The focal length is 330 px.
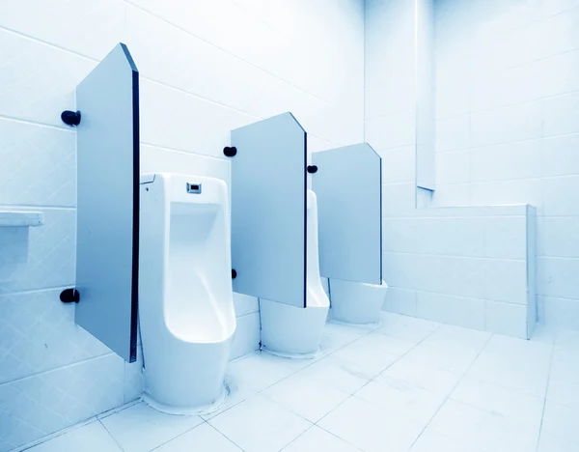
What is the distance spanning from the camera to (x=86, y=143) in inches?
42.6

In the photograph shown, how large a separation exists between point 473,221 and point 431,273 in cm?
47

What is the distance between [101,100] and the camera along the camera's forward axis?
0.98 metres

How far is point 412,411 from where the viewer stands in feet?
4.02

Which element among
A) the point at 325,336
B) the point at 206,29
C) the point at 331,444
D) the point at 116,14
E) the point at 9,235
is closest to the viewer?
the point at 9,235

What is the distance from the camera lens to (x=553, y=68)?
2301 mm

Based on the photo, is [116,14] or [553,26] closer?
[116,14]

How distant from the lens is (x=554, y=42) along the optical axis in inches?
90.8

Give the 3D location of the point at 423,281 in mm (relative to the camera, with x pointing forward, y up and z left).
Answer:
(2447, -416, -1002)

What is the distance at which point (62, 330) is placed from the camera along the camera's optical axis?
1.12 metres

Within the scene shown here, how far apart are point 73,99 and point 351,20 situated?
91.0 inches

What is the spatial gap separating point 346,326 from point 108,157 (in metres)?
1.78

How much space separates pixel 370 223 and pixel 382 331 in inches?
28.6

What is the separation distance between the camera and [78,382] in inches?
45.5

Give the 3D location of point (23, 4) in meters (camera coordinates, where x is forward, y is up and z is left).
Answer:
(1.04, 0.71, 0.85)

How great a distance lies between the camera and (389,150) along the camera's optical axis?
8.71 feet

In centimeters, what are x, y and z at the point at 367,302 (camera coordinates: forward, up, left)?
(219, -51, -52)

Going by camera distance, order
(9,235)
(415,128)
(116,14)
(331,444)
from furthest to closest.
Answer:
(415,128) > (116,14) > (331,444) > (9,235)

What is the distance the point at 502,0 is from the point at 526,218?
1.78 meters

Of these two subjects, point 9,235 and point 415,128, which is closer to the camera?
point 9,235

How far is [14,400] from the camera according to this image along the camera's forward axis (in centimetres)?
101

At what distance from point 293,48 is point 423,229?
5.09 feet
